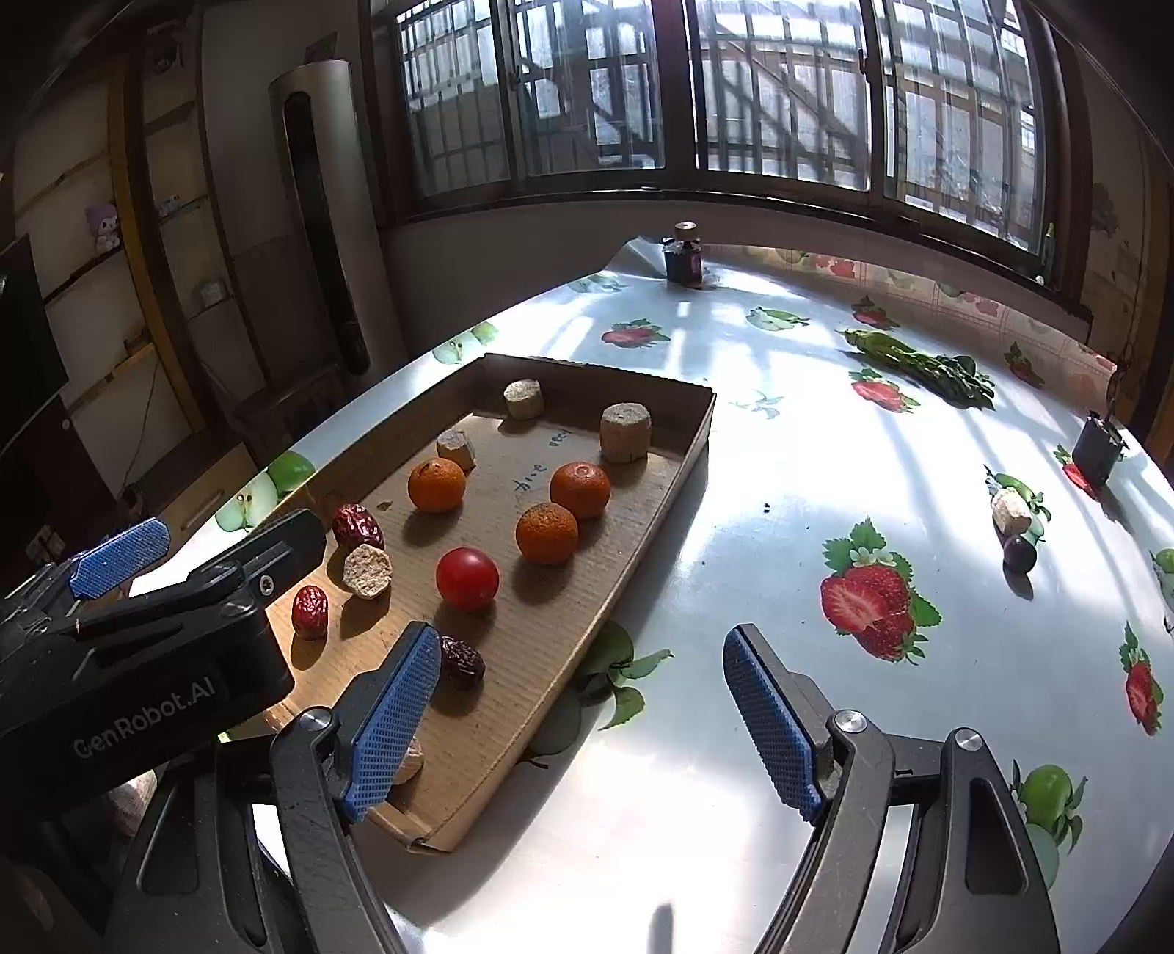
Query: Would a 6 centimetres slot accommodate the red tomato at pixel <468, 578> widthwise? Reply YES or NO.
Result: YES.
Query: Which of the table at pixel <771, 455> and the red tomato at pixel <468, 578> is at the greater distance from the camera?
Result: The table.
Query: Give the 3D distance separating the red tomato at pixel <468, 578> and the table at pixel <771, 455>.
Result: 213 millimetres.
